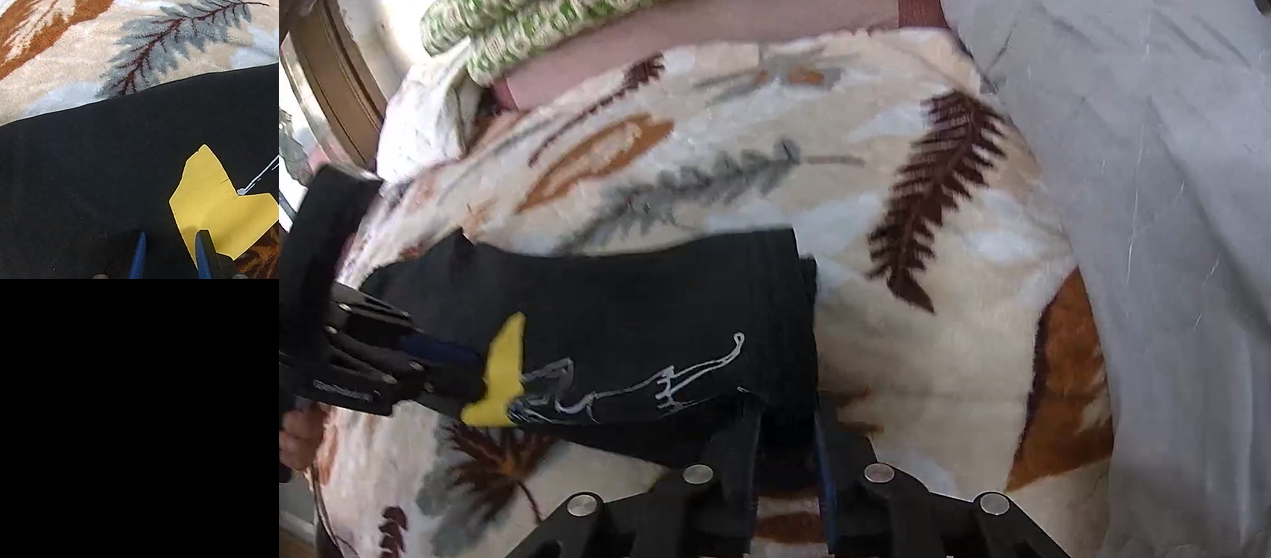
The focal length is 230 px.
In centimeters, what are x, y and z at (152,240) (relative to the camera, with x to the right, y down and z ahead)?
(0.6, 5.3, 11.0)

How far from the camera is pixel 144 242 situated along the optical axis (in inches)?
4.05

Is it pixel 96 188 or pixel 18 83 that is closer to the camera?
pixel 96 188

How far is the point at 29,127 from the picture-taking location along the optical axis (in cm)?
12.6

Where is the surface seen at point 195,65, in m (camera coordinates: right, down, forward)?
(0.040, -0.058, 0.163)

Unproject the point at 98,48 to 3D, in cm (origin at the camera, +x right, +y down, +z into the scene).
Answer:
(-3.3, -7.0, 16.2)

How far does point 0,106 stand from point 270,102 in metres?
0.188

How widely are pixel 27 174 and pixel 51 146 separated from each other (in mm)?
21

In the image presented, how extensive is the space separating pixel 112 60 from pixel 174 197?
10.7 centimetres

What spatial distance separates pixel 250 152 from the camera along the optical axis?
0.123 m

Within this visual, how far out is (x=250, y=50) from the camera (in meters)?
0.171

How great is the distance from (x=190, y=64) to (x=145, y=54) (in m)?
0.035

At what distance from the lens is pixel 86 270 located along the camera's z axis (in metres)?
0.103

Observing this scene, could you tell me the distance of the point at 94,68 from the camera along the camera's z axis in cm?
15.7

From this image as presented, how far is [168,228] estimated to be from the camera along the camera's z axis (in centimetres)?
11.3

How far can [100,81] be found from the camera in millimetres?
154

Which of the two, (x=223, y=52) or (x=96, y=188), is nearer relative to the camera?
(x=96, y=188)

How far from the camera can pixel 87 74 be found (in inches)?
6.11

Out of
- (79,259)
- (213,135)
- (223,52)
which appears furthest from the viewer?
(223,52)

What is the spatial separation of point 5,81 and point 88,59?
68 mm

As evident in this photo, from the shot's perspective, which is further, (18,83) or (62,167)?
(18,83)

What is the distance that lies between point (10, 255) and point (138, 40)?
6.73 inches

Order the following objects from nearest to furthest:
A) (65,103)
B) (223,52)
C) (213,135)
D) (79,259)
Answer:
(79,259) → (213,135) → (65,103) → (223,52)
